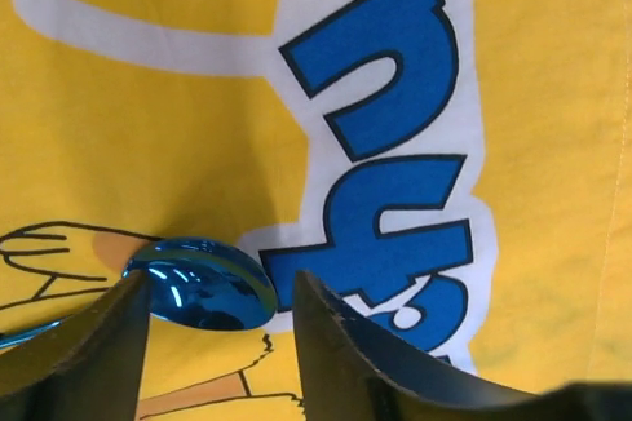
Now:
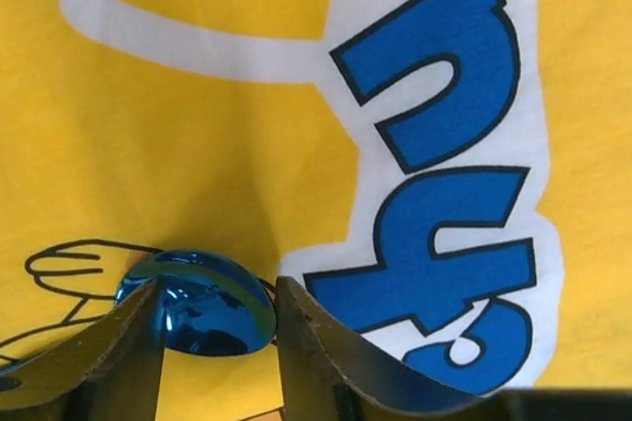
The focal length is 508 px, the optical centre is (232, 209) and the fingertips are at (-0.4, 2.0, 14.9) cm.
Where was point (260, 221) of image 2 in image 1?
[216, 204]
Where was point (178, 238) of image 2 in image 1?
[140, 219]
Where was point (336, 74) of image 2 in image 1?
[286, 68]
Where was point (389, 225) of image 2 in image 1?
[338, 208]
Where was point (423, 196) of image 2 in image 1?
[369, 182]
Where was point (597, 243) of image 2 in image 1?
[526, 222]
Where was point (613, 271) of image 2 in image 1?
[540, 247]
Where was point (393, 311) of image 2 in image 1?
[342, 286]
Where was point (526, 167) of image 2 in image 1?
[463, 154]
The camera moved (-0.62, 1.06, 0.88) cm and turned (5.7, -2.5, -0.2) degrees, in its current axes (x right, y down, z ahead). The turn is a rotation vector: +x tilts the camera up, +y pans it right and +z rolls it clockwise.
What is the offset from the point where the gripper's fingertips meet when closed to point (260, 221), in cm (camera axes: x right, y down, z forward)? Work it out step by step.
Match in image 1: (216, 204)
Lens distortion: small
Without the rotation = (216, 204) rotated by (-5.7, 2.5, 0.2) degrees = (238, 255)
Shift in y = 255 - 221 = 34 px
Pixels from centre = 255 - 209 = 46 px
Depth = (focal length * move down - pixels from centre * move ahead) / shift = (508 * 1.06 - 46 * 0.88) / 34 = (538.48 - 40.48) / 34 = 498 / 34 = 14.6 cm
Right of the camera = (x - centre x) * depth / focal length = (260 - 232) * 14.6 / 508 = 0.8 cm
Down from the camera = (y - centre y) * depth / focal length = (221 - 209) * 14.6 / 508 = 0.3 cm
Offset = (right, down, depth) - fingertips = (0.8, 0.3, 14.6) - (-0.4, 2.0, 14.9) = (1.2, -1.7, -0.3) cm
Between the fingers? maybe
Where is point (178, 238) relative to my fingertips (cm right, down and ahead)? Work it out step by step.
Match in image 1: (140, 219)
Lens distortion: small
Without the rotation = (140, 219) rotated by (-5.7, 2.5, 0.2) degrees = (162, 269)
Shift in y = 269 - 238 = 31 px
Pixels from centre = 269 - 209 = 60 px
Depth = (focal length * move down - pixels from centre * move ahead) / shift = (508 * 1.06 - 60 * 0.88) / 31 = (538.48 - 52.8) / 31 = 485.68 / 31 = 15.7 cm
Right of the camera = (x - centre x) * depth / focal length = (178 - 232) * 15.7 / 508 = -1.7 cm
Down from the camera = (y - centre y) * depth / focal length = (238 - 209) * 15.7 / 508 = 0.9 cm
Offset = (right, down, depth) - fingertips = (-1.7, 0.9, 15.7) - (-0.4, 2.0, 14.9) = (-1.3, -1.1, 0.8) cm
Between the fingers? maybe
